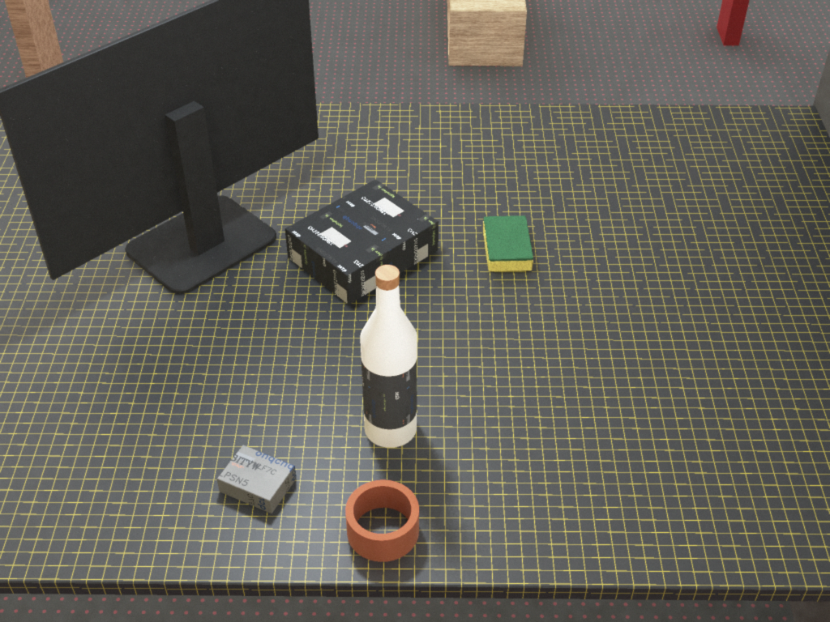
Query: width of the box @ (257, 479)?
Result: 0.09 meters.
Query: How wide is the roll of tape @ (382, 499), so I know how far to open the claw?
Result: 0.09 meters.
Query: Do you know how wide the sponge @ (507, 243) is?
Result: 0.08 meters.
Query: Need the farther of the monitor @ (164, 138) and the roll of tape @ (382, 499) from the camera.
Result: The monitor.
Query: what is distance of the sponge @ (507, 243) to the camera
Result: 1.84 meters.
